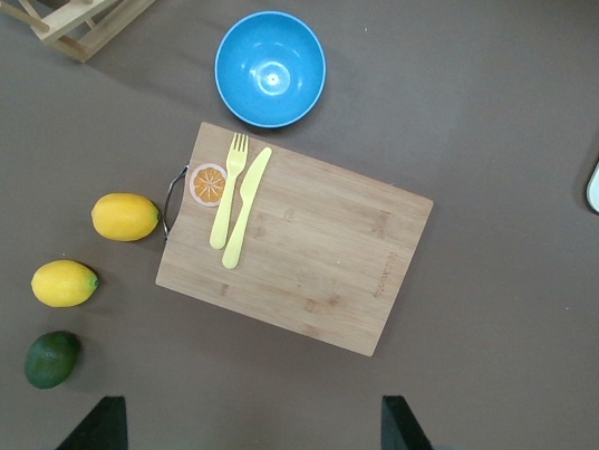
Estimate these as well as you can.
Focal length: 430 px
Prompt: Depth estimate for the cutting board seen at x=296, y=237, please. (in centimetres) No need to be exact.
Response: Close to 60 cm.

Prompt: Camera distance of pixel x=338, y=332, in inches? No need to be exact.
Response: That's 24 in.

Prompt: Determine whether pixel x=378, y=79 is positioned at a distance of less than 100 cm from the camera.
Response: yep

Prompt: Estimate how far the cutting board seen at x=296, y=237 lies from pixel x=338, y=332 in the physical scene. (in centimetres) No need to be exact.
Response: I'd say 15 cm.

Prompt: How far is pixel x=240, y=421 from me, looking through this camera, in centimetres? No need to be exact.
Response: It's 64 cm away.

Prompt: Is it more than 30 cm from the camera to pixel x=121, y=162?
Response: yep

